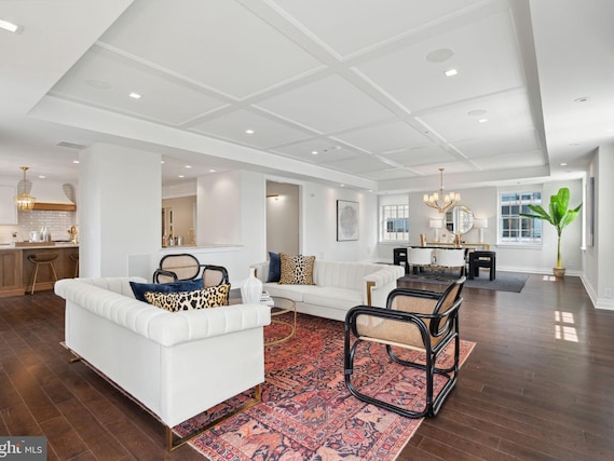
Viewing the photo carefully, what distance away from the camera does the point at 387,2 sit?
7.07 feet

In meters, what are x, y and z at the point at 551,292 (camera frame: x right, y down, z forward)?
(4.72, 1.18, 6.26)

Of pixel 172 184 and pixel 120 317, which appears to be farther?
pixel 172 184

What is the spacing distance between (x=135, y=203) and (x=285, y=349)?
3.37 metres

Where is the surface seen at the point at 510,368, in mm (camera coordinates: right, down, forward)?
(1832, 1239, 2933)

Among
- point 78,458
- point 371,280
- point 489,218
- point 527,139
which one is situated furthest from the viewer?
point 489,218

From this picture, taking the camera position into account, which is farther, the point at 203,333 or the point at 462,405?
the point at 462,405

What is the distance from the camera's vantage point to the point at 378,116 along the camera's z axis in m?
4.38

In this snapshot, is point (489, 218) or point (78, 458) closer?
point (78, 458)

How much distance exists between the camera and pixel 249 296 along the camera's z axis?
3228 millimetres

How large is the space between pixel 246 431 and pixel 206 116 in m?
3.68

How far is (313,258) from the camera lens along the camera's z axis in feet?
16.2

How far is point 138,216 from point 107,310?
10.8 ft

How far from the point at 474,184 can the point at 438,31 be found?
7.35 metres

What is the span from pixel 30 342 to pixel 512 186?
10.8 m

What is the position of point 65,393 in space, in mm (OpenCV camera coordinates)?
(-1829, 1235, 2587)

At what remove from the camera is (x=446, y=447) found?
1.89 metres

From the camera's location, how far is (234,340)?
2.16 m

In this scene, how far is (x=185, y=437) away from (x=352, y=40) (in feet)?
9.79

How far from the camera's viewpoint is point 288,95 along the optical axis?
3.71 m

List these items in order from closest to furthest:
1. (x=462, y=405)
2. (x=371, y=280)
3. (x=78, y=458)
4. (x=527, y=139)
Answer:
(x=78, y=458), (x=462, y=405), (x=371, y=280), (x=527, y=139)

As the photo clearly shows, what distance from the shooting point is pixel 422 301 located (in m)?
2.86

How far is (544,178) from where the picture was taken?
26.2ft
